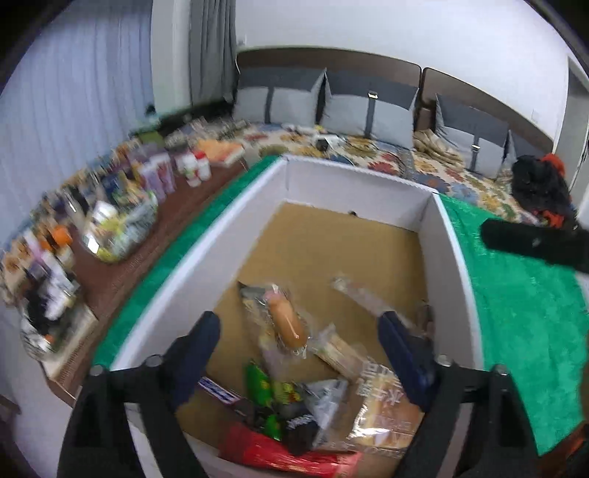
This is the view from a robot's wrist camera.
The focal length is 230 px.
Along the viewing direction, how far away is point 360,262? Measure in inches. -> 14.0 inches
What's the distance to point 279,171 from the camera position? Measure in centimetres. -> 39.5 centimetres
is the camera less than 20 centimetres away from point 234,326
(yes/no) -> No
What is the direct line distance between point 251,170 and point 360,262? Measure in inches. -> 16.9 inches
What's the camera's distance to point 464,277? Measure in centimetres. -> 21.1 centimetres
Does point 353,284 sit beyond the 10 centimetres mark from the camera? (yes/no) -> Yes
